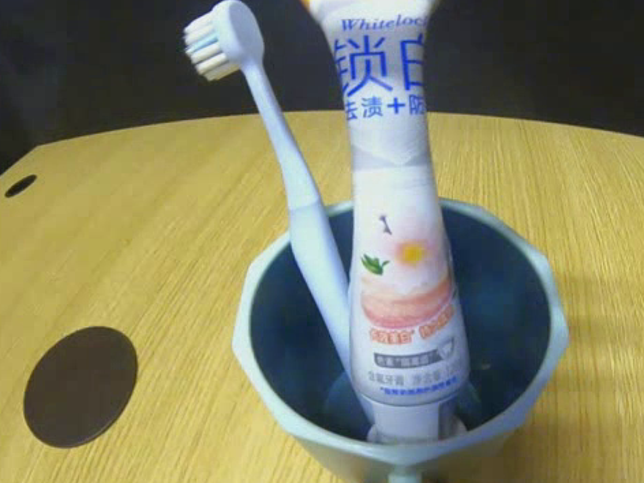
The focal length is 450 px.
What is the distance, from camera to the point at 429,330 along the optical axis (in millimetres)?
99

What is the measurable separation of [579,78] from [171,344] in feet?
1.463

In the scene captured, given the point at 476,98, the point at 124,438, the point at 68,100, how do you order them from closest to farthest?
the point at 124,438
the point at 476,98
the point at 68,100

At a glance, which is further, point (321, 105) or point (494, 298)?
point (321, 105)

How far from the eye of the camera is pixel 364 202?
0.327 ft

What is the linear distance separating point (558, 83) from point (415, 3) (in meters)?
0.385

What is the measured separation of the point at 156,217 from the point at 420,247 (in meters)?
0.319

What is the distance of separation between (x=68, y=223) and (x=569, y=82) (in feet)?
1.741

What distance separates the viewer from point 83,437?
0.634 ft

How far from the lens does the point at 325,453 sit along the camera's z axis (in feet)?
0.318

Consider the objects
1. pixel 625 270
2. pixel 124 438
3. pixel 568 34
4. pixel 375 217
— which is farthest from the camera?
pixel 568 34

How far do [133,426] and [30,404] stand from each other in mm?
92

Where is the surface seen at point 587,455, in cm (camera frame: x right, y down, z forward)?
(11.4, 10.4, 14.4)

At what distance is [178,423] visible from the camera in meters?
0.194

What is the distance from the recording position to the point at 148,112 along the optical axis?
0.558 metres

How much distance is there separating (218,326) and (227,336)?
0.010 metres

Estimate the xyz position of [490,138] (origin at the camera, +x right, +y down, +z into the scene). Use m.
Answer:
(0.160, -0.120, 0.399)

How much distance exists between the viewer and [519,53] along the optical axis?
366mm

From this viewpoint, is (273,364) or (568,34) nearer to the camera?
(273,364)

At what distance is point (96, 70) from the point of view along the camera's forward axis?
1.609 ft

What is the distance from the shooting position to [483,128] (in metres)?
0.418

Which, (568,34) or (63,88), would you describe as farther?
(63,88)

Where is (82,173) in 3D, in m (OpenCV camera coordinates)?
(-0.305, -0.107, 0.492)
